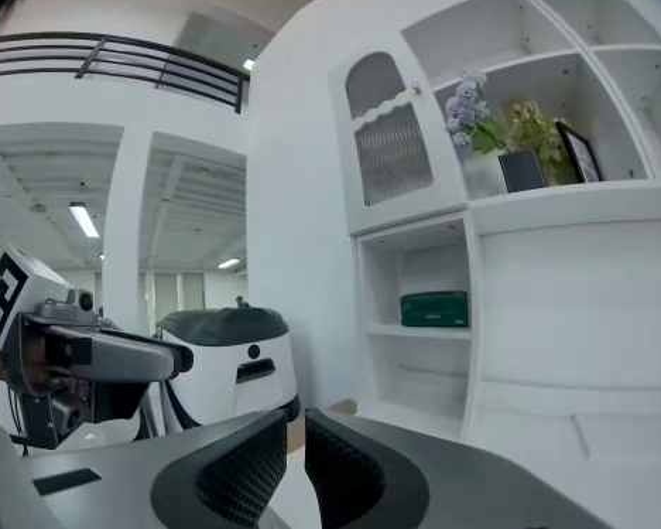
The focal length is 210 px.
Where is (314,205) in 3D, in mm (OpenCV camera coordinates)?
(-80, -303, 1102)

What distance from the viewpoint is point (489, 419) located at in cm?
46.5

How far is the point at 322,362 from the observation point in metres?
0.968

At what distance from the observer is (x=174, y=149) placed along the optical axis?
1.406 m

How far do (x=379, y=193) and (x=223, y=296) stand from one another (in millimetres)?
5740

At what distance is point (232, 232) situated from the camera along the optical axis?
366.6cm

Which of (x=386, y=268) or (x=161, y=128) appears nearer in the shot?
(x=386, y=268)

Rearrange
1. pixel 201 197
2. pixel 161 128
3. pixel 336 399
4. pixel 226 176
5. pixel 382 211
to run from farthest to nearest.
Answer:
pixel 201 197
pixel 226 176
pixel 161 128
pixel 336 399
pixel 382 211

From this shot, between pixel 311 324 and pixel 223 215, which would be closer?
pixel 311 324

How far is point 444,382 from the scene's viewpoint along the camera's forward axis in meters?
0.587

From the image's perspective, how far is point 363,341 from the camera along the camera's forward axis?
54.8 centimetres

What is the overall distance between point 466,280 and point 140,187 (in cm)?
177.4

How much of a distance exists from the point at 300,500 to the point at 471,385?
1.536 ft

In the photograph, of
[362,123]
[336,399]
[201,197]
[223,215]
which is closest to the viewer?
[362,123]

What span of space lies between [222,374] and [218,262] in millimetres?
5022

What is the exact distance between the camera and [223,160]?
171.0 cm

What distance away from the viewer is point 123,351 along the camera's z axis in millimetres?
93

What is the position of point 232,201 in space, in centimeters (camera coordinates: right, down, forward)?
(-131.8, -89.9, 275.0)

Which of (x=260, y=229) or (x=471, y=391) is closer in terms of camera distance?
(x=471, y=391)

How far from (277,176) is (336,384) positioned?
1290 mm

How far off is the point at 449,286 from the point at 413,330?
259mm

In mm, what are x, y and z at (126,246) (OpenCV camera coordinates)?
(-1191, -157, 951)

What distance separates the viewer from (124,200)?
0.980 m
